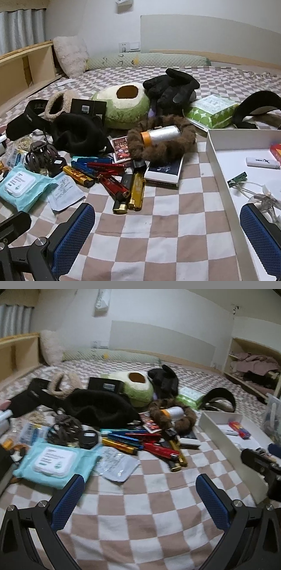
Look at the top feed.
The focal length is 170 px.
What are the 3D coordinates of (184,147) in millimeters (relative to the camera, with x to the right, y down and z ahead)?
(81, 13, 310)

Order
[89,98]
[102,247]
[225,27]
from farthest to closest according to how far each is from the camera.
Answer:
1. [225,27]
2. [89,98]
3. [102,247]

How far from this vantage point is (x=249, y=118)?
1.472ft

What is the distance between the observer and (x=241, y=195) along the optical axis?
22.9 cm

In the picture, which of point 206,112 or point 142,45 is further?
point 142,45

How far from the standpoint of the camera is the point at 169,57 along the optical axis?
107.2 centimetres

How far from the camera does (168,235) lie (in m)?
0.198

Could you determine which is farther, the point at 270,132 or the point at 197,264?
the point at 270,132

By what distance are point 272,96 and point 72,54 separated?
1158 mm

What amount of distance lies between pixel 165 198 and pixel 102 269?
14.4 cm

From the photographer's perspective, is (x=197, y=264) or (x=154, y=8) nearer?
(x=197, y=264)

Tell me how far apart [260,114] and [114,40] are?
1157 mm

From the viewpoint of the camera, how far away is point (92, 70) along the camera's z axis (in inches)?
45.83

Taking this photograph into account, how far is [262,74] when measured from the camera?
0.869 m

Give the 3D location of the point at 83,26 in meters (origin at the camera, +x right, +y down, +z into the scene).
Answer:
(-0.499, -0.928, 1.117)

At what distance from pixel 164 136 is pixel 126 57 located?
0.994 meters

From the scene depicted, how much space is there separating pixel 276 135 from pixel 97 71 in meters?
1.129

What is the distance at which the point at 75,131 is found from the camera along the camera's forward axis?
0.391m

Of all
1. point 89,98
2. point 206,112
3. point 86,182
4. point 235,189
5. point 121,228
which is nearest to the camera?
point 121,228

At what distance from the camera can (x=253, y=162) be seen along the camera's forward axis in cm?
27.6

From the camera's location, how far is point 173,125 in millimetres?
393

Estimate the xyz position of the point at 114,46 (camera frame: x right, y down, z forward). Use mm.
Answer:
(-227, -733, 1193)

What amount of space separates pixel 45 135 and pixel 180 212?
421 millimetres
